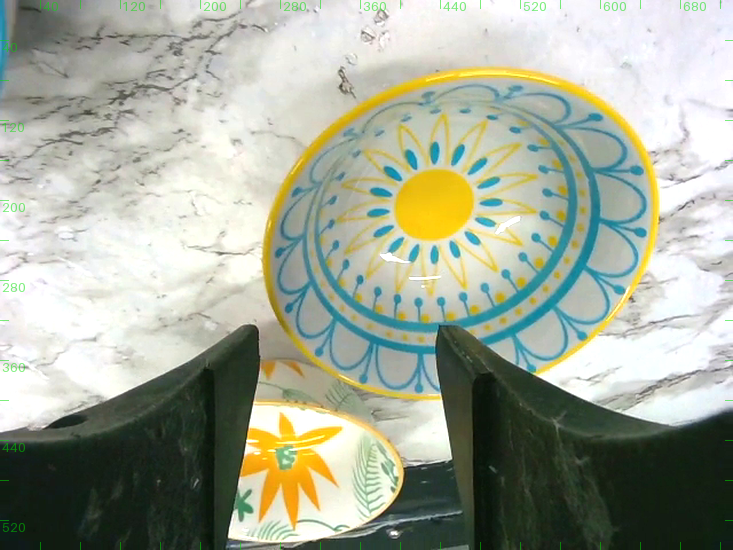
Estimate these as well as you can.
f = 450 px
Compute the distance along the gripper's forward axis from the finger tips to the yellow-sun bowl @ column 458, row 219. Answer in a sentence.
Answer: In the pointing direction, the distance still to close between the jaws and the yellow-sun bowl @ column 458, row 219 is 54mm.
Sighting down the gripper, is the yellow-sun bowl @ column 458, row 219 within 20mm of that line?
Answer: no
